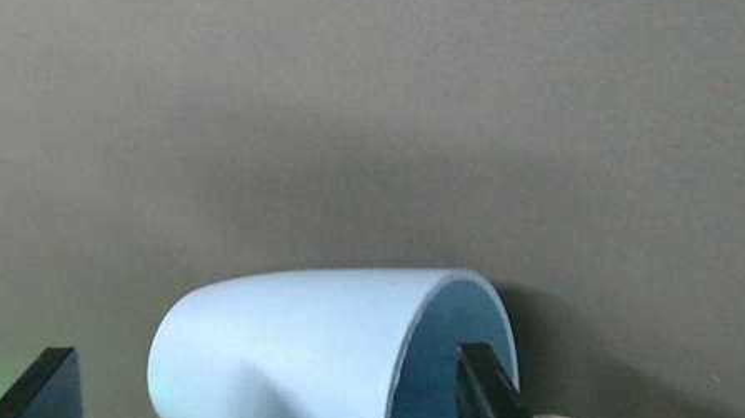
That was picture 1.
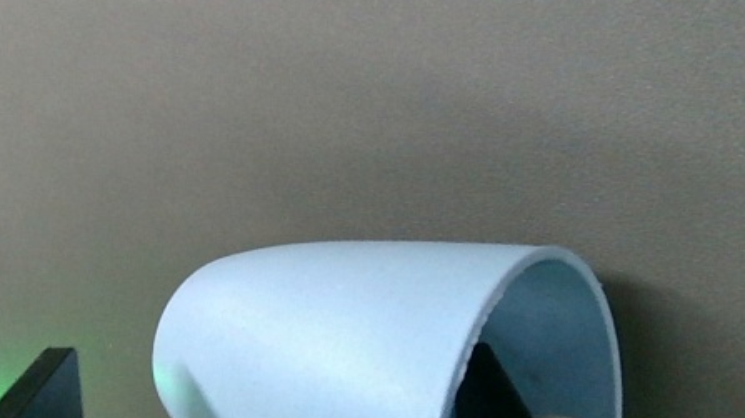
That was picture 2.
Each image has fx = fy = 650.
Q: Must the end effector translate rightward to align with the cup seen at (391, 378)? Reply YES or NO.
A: YES
